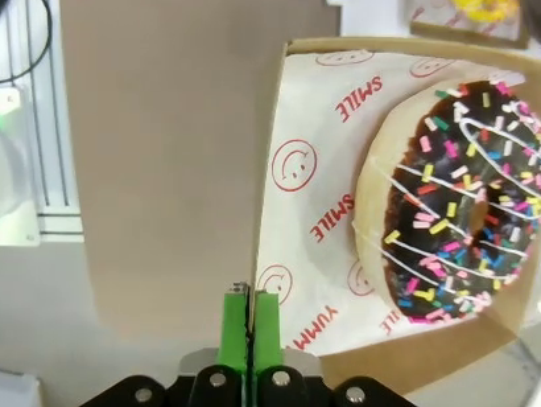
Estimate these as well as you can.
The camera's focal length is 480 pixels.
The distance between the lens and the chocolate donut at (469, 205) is 0.146 m.
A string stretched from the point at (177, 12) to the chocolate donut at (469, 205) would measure 0.364 m.
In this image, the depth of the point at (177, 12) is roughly 0.423 m.
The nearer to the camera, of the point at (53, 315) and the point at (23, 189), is the point at (23, 189).
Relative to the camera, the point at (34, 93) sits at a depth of 0.576 m.
